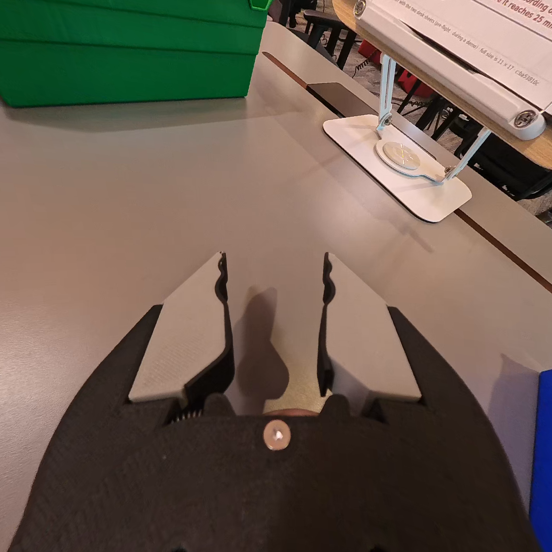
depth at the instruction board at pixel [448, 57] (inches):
8.3
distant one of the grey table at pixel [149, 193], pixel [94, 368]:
grey table at pixel [149, 193]
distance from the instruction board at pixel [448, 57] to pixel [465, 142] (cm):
171.8
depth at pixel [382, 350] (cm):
7.3
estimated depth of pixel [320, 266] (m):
0.218
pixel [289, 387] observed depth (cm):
15.7
